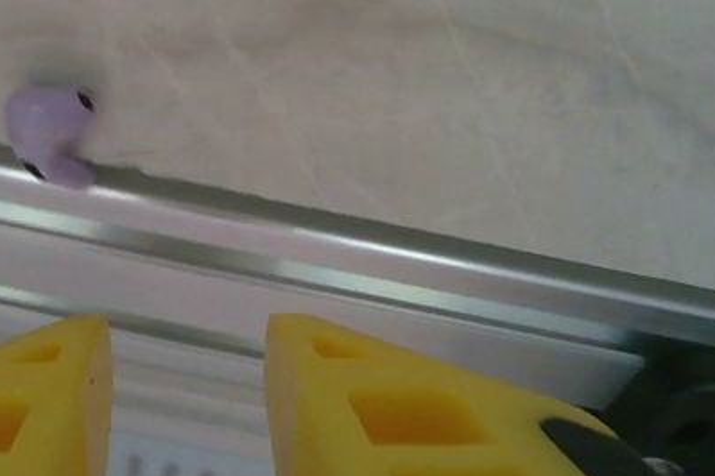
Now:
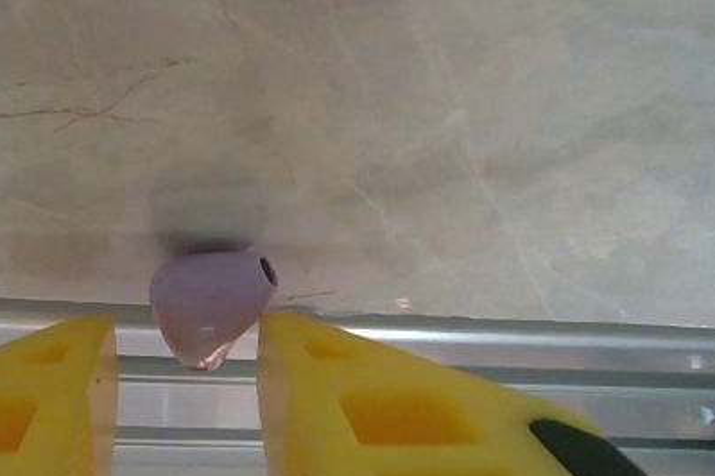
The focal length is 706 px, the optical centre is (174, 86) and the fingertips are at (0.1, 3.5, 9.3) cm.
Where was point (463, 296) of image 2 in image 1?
[251, 170]
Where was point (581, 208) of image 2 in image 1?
[315, 89]
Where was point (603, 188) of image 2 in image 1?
[325, 71]
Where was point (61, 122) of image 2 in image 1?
out of view
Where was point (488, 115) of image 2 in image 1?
out of view
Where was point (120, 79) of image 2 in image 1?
out of view
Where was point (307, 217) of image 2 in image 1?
[116, 68]
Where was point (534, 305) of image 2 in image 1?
[309, 189]
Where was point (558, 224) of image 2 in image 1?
[302, 104]
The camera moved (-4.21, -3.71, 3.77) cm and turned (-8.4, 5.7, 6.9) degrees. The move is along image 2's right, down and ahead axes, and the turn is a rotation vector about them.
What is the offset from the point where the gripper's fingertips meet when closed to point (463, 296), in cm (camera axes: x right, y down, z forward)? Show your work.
Same point in image 1: (251, 170)
Lens distortion: small
With the camera's turn undone = (251, 170) rotated by (8.4, -5.7, -6.9) degrees = (183, 61)
Disparity in x = 183 − 463 = -280 px
Pixels from centre = 183 − 174 = 9 px
Depth = (focal length × move right − pixels from centre × move ahead) ÷ disparity = (706 × (-4.21) − 9 × 3.77) ÷ (-280) = (-2972.26 − 33.93) ÷ (-280) = -3006.19 ÷ (-280) = 10.7 cm
Right of the camera = (x − centre x) × depth ÷ focal length = (463 − 174) × 10.7 ÷ 706 = 4.4 cm
Down from the camera = (y − centre y) × depth ÷ focal length = (296 − 86) × 10.7 ÷ 706 = 3.2 cm
Offset = (right, down, depth) − fingertips = (4.4, 3.2, 10.7) − (0.1, 3.5, 9.3) = (4.3, -0.3, 1.4) cm
Is that point where the fingertips would close? maybe
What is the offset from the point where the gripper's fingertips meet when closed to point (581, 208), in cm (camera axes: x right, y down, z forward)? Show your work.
Same point in image 1: (315, 89)
Lens distortion: small
With the camera's turn undone = (315, 89) rotated by (8.4, -5.7, -6.9) degrees = (238, -27)
Disparity in x = 238 − 581 = -343 px
Pixels from centre = 238 − 174 = 64 px
Depth = (focal length × move right − pixels from centre × move ahead) ÷ disparity = (706 × (-4.21) − 64 × 3.77) ÷ (-343) = (-2972.26 − 241.28) ÷ (-343) = -3213.54 ÷ (-343) = 9.4 cm
Right of the camera = (x − centre x) × depth ÷ focal length = (581 − 174) × 9.4 ÷ 706 = 5.4 cm
Down from the camera = (y − centre y) × depth ÷ focal length = (208 − 86) × 9.4 ÷ 706 = 1.6 cm
Offset = (right, down, depth) − fingertips = (5.4, 1.6, 9.4) − (0.1, 3.5, 9.3) = (5.3, -1.9, 0.1) cm
Is that point where the fingertips would close? no
